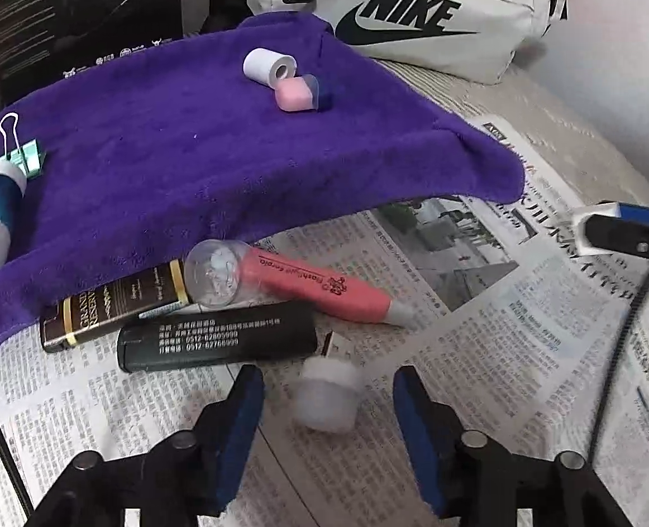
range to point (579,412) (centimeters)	11.7
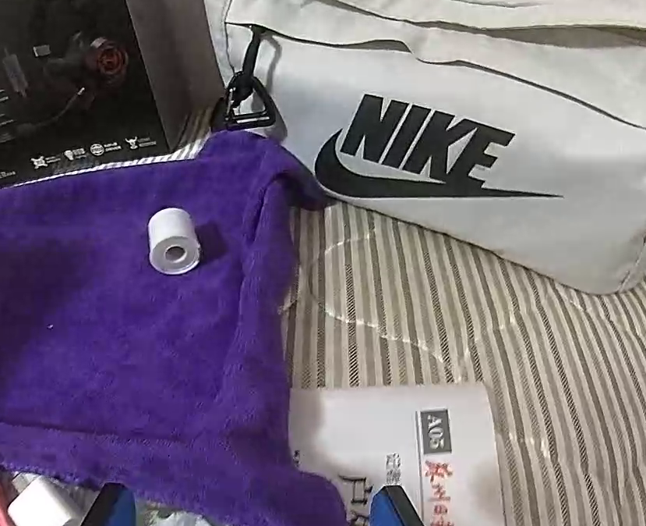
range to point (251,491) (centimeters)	15.4
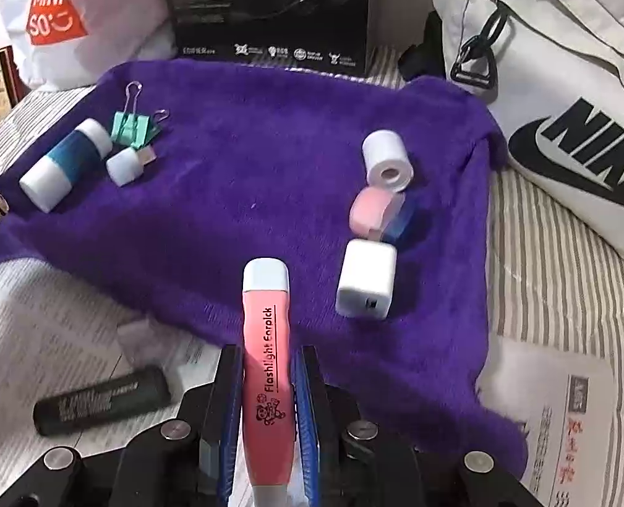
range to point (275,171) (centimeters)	25.5
